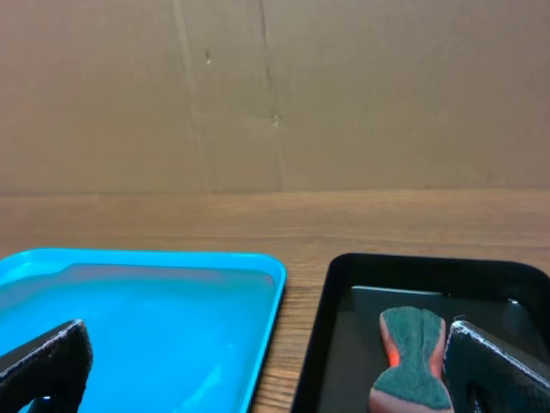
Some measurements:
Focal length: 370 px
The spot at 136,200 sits 0.706 meters from the camera.
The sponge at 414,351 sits 0.286 meters from the camera.
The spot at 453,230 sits 0.484 meters from the camera.
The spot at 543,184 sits 0.560 meters from the camera.
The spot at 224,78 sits 0.602 meters from the camera.
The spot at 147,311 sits 0.398 meters from the camera.
